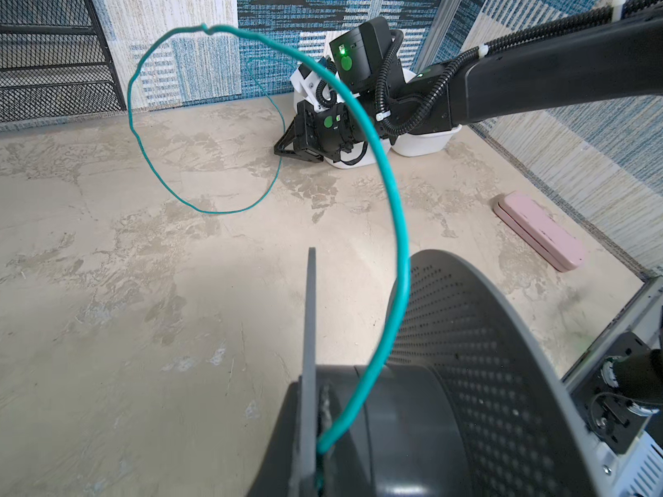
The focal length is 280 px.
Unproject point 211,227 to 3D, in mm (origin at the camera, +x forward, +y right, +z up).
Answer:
(415, -184, 30)

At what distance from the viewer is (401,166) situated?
600 millimetres

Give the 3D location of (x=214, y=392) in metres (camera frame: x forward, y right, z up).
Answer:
(0.310, -0.133, -0.151)

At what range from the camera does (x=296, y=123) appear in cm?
40.3

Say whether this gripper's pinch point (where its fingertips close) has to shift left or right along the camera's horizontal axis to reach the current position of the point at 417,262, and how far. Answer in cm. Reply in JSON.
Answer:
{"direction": "right", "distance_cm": 4.9}

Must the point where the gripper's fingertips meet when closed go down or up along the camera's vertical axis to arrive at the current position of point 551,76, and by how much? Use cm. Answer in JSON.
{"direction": "up", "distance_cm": 19.1}

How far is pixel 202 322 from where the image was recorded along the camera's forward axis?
13.54 inches

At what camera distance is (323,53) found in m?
0.668

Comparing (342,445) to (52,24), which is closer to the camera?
(342,445)

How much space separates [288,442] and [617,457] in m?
0.526

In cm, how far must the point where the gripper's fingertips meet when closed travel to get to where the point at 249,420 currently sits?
25.9

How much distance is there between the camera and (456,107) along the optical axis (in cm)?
30.6

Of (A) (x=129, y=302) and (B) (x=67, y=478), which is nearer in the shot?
(B) (x=67, y=478)

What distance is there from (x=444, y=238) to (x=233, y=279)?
0.370 metres

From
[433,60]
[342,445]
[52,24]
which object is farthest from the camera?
[433,60]

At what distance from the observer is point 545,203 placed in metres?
0.648

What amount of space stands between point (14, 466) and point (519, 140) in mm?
1003

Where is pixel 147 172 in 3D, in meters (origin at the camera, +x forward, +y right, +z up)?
(0.441, -0.306, 0.119)

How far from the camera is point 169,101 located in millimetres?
549

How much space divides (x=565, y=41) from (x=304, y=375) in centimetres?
32.6

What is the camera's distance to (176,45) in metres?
0.492

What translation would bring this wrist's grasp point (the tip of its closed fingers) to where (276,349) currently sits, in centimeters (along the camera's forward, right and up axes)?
(25.3, -6.4, -7.0)

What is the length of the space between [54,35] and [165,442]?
55.4 centimetres

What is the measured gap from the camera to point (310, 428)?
6.9 centimetres

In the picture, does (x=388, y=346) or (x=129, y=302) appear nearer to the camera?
(x=388, y=346)

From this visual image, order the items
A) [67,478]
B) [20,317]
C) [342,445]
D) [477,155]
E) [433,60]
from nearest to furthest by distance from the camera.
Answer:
[342,445]
[67,478]
[20,317]
[477,155]
[433,60]

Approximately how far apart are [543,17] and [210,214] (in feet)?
2.571
